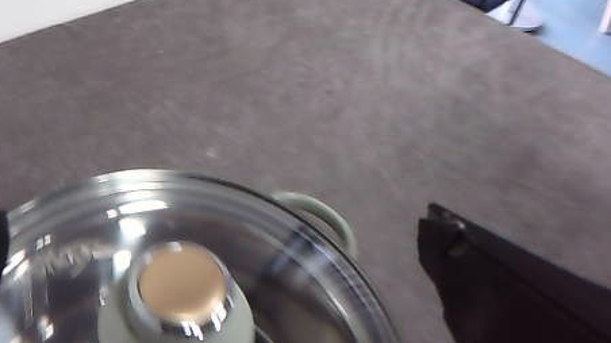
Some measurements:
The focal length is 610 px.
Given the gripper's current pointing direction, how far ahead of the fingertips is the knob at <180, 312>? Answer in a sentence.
The forward distance from the fingertips along the approach axis to the knob at <180, 312> is 10.3 cm.

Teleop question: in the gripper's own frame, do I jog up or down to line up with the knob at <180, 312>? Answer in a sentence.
In the gripper's frame, pointing straight at the knob at <180, 312> requires the gripper to move down.

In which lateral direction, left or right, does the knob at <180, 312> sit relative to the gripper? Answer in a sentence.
To grasp the knob at <180, 312>, the jaws have to slide left.

